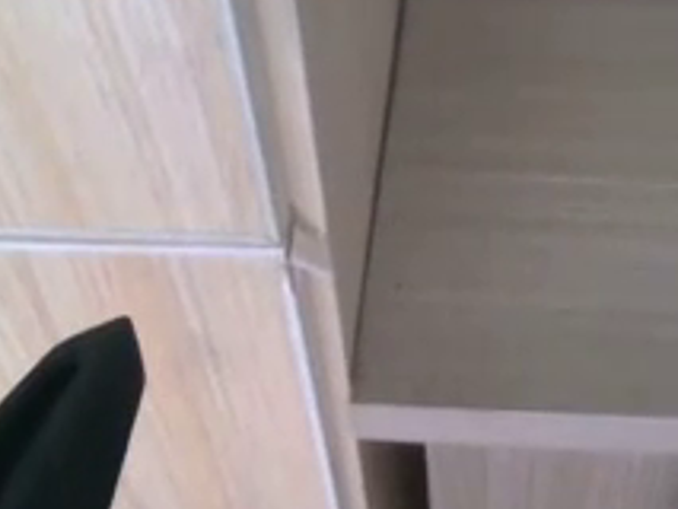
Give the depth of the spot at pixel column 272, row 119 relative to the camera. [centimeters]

It's roughly 29.9 cm from the lens.

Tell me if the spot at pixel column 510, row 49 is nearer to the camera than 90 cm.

Yes

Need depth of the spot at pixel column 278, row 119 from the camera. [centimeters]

That's 30.2 cm.

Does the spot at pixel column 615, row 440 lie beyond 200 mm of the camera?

Yes

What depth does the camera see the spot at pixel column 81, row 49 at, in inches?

Roughly 10.8 in from the viewpoint.

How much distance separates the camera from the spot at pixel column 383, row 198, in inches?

Somewhere near 18.9 in.

